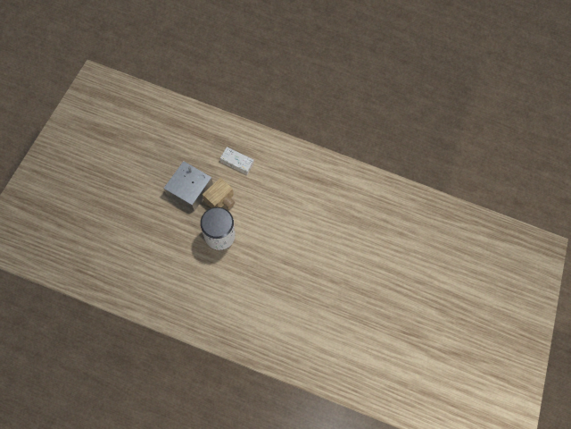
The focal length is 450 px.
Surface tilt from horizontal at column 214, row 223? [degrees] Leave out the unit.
0
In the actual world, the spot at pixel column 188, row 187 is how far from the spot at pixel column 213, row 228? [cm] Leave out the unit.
15
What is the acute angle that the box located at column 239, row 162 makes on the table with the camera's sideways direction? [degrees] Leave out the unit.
26
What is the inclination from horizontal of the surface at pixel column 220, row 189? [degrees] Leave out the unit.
0
